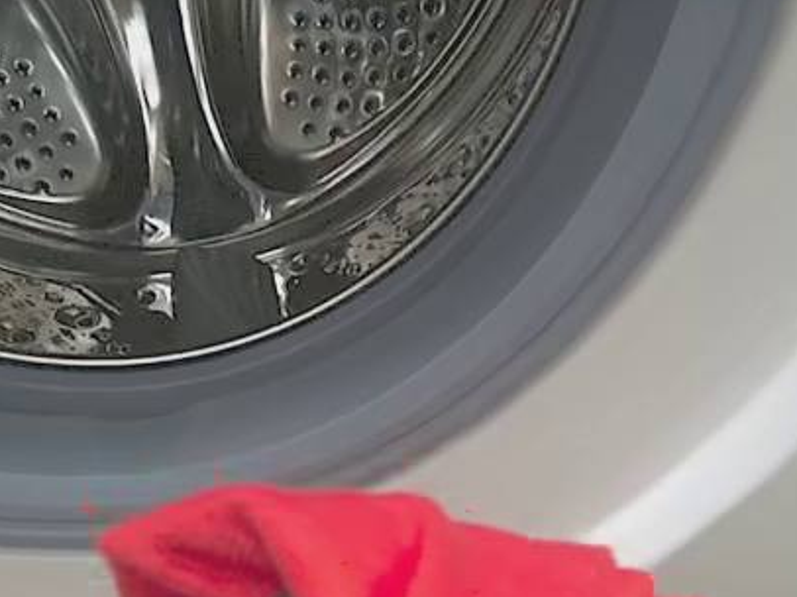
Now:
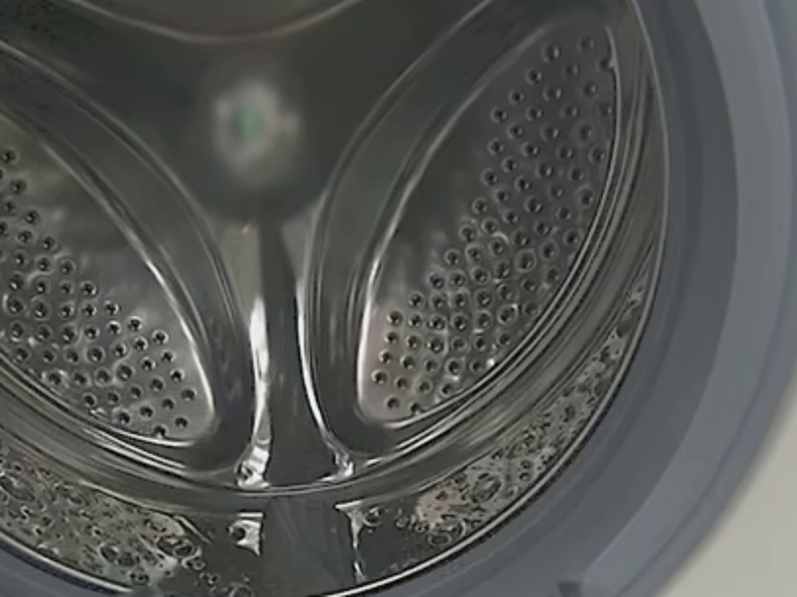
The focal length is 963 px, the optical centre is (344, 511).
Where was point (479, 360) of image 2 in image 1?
[404, 67]
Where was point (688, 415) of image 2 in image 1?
[658, 31]
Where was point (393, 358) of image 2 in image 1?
[303, 71]
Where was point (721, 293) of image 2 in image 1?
out of view
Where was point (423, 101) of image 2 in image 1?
out of view
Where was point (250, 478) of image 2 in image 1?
[155, 234]
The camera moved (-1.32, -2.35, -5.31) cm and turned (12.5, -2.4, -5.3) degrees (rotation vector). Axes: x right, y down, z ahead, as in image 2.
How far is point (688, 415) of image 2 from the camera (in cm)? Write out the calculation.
Same point in image 1: (658, 31)
Lens distortion: small
With the camera's turn undone = (658, 31) rotated by (-12.5, 2.4, 5.3) degrees = (709, 296)
Disparity in y = 296 - 415 = -119 px
Pixels from centre = 296 - 511 = -215 px
Depth = (focal length · move down - pixels from centre · move ahead) / disparity = (963 · (-2.35) - (-215) · (-5.31)) / (-119) = (-2263.05 - 1141.65) / (-119) = -3404.7 / (-119) = 28.6 cm
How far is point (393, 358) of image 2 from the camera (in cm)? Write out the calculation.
Same point in image 1: (303, 71)
Lens distortion: small
With the camera's turn undone = (303, 71) rotated by (-12.5, 2.4, 5.3) degrees = (374, 305)
Disparity in y = 305 - 358 = -53 px
Pixels from centre = 305 - 511 = -206 px
Depth = (focal length · move down - pixels from centre · move ahead) / disparity = (963 · (-2.35) - (-206) · (-5.31)) / (-53) = (-2263.05 - 1093.86) / (-53) = -3356.91 / (-53) = 63.3 cm
